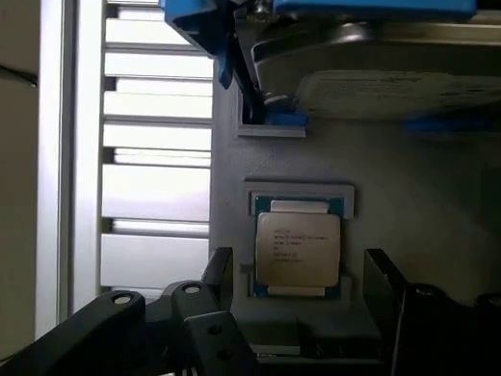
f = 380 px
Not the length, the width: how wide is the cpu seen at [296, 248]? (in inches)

~1.7 inches.

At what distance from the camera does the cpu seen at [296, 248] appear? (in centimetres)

~18.6 centimetres.

